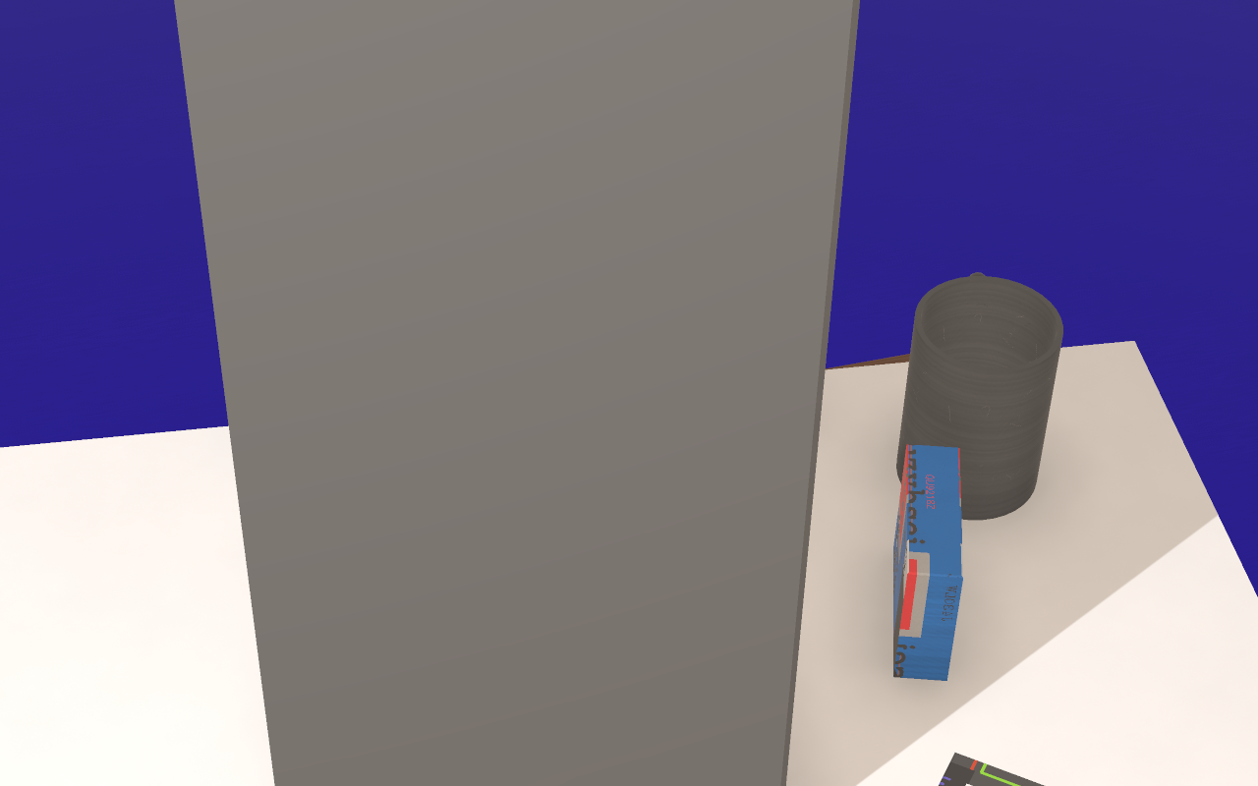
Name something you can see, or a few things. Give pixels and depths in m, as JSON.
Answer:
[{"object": "mug", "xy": [982, 397], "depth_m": 1.193}]

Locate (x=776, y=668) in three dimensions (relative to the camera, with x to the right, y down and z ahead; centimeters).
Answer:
(6.2, 11.5, 101.1)

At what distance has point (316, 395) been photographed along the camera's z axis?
34.31 inches

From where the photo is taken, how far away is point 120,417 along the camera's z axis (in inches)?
101.97

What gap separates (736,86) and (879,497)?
48.7 cm

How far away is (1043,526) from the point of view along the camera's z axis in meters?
1.25

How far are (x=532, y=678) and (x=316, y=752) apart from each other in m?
0.10

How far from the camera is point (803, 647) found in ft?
3.88

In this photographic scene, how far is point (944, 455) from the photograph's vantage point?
1179 millimetres

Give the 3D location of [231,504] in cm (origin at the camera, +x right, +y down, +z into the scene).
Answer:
(-20.5, 5.8, 125.0)

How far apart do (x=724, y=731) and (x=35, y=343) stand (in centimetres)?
179.6

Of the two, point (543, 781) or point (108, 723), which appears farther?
point (108, 723)

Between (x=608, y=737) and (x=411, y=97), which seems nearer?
(x=411, y=97)

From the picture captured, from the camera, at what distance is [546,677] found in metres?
0.99

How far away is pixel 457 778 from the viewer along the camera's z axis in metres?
1.03

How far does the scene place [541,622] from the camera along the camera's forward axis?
97.0cm

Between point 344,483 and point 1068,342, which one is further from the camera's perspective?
point 1068,342

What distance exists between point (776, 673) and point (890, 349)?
1.70m
